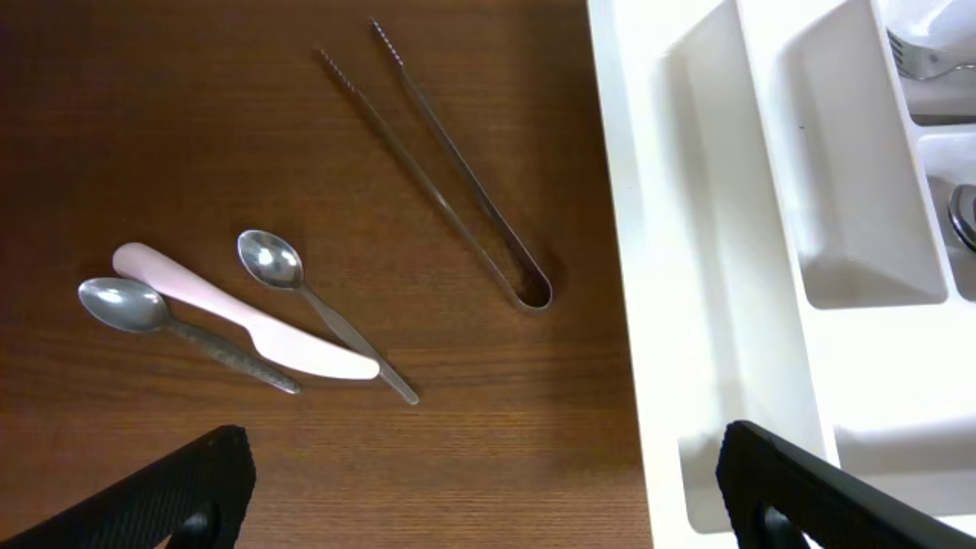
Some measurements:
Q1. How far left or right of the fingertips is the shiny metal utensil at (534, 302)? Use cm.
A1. Right: 2.8 cm

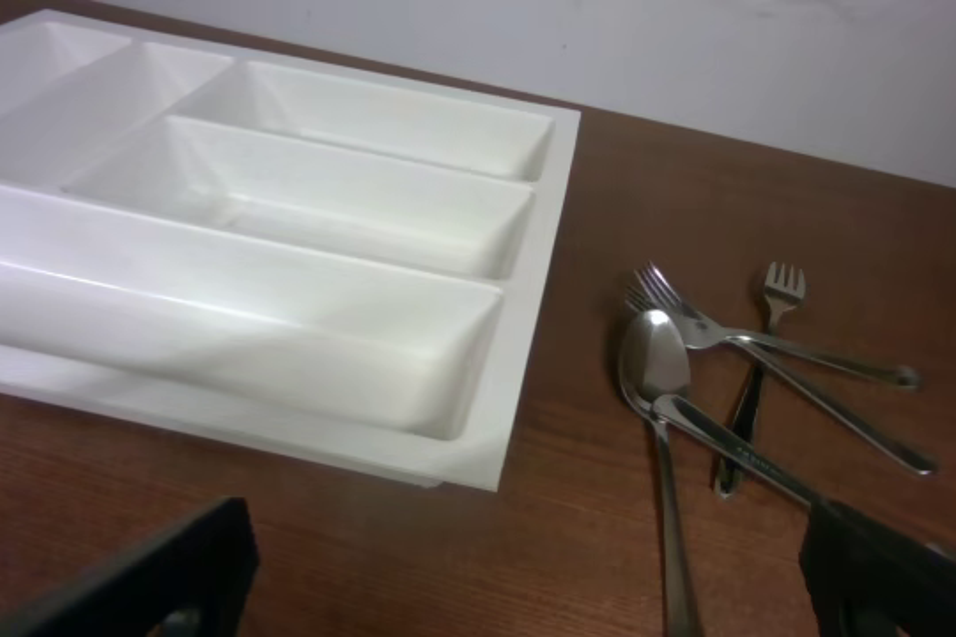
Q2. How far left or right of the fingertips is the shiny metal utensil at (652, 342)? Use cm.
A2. Right: 6.6 cm

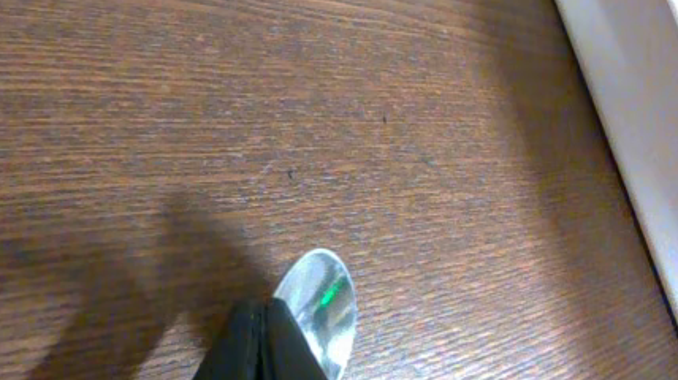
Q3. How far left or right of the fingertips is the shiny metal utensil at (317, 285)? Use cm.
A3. Right: 1.4 cm

